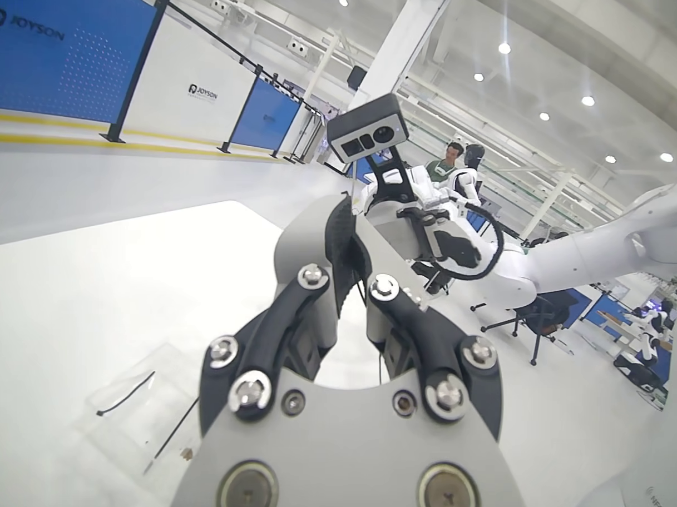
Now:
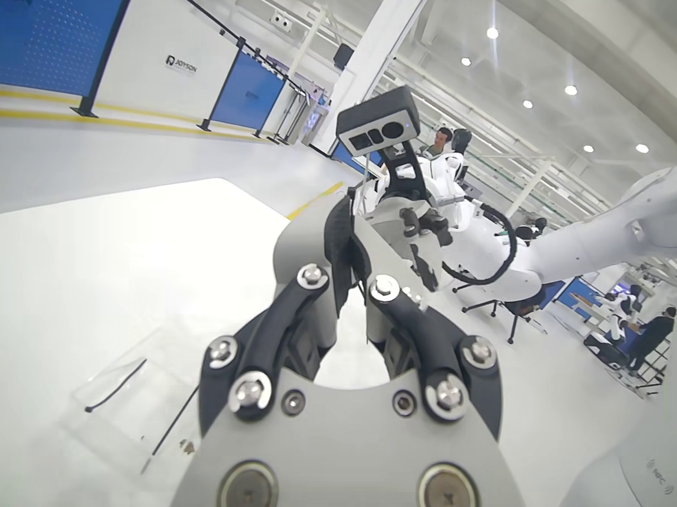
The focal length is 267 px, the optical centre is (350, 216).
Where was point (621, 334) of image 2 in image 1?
[653, 353]
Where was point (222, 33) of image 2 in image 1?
[240, 61]
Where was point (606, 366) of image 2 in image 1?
[637, 388]
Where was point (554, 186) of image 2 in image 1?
[577, 198]
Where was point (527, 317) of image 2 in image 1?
[551, 337]
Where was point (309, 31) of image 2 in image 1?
[324, 55]
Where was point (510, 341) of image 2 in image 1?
[533, 362]
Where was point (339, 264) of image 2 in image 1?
on the gripper
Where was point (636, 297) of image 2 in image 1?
[667, 314]
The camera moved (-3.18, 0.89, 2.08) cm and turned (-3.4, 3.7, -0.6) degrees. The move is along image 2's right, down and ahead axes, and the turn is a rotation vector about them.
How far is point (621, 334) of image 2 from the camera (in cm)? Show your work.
Match in image 1: (653, 353)
Lens distortion: too large to triangulate
Depth by eye ≈ 375.7 cm
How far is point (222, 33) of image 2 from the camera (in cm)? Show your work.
Match in image 1: (240, 61)
Lens distortion: too large to triangulate
Depth by eye ≈ 269.1 cm
